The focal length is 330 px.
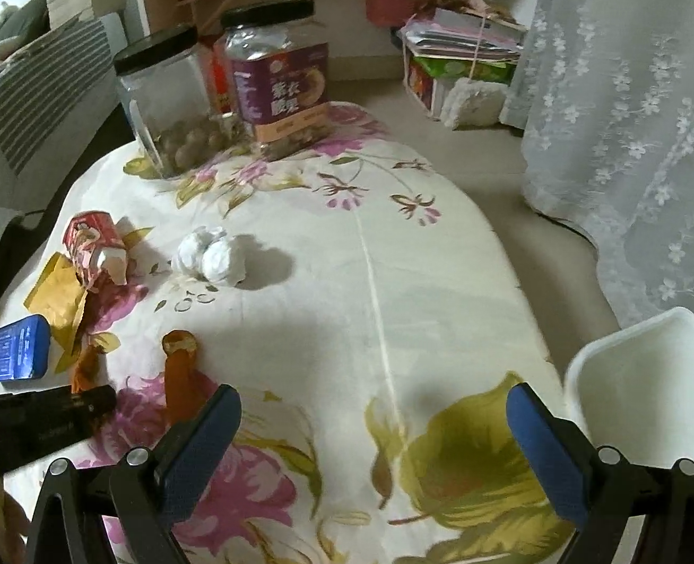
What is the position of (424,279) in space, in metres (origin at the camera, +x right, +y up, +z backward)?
(0.055, 0.002, -0.232)

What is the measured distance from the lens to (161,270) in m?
0.250

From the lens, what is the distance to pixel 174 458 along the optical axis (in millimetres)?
68

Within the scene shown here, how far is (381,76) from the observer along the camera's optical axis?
1064mm

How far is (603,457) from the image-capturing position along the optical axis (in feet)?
0.179

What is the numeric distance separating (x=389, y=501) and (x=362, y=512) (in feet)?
0.054

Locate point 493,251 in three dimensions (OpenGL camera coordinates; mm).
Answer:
(118, 25, -245)

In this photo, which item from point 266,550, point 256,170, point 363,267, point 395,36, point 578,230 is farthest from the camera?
point 395,36

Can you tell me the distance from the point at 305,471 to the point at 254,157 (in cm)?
30.3

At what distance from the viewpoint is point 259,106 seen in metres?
0.270

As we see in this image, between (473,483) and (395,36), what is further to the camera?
(395,36)

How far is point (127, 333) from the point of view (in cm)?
21.6

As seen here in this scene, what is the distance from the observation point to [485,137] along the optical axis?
807 millimetres

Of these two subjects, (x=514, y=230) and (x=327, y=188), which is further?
(x=514, y=230)

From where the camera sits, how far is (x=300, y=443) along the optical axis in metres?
0.171

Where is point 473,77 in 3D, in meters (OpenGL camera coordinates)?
(0.322, 0.555, -0.705)

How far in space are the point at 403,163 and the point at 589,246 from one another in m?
0.523

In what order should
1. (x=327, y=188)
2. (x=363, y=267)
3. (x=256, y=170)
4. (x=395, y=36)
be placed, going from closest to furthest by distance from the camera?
(x=363, y=267) → (x=327, y=188) → (x=256, y=170) → (x=395, y=36)

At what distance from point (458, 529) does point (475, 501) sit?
19mm

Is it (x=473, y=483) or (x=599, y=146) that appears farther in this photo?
(x=599, y=146)

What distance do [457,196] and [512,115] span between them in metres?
0.722

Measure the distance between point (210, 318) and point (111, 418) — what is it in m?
0.113

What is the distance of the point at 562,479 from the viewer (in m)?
0.059
